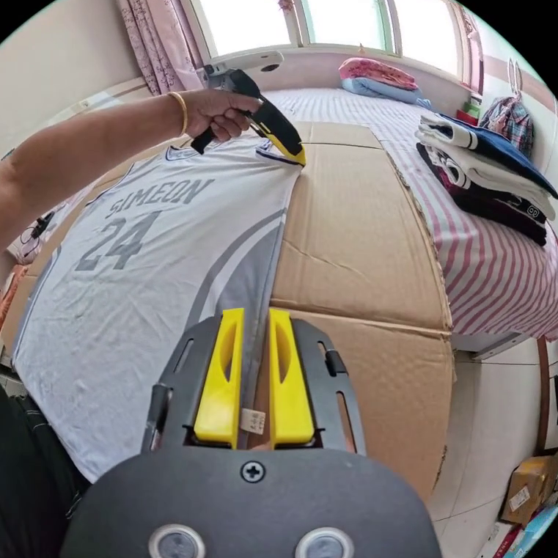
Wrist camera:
Need the closer of the point at (x=127, y=286) and the point at (x=82, y=210) to the camera. Reply in plain English.
That's the point at (x=127, y=286).
Need the closer of the point at (x=178, y=166) and the point at (x=265, y=296) to the camera. Reply in plain English.
That's the point at (x=265, y=296).
Need the closer of the point at (x=99, y=391) and the point at (x=408, y=208) to the camera. Reply in plain English.
That's the point at (x=99, y=391).
Taking depth into account, what's the distance between the point at (x=341, y=156) and the point at (x=408, y=208) (centimetres)? Reply in plain English.
Approximately 20.9 centimeters.
Is the point at (x=341, y=156) less than 20 centimeters from the camera?
No.
So how far is the point at (x=99, y=391) from the point at (x=265, y=296) (centimetres)? Reply in plain English.
It's about 23.9 centimeters.
How far does the point at (x=127, y=286) sit from the point at (x=82, y=210) (centimetres)? Reply in plain English.
Roughly 53.6 centimeters in a straight line.
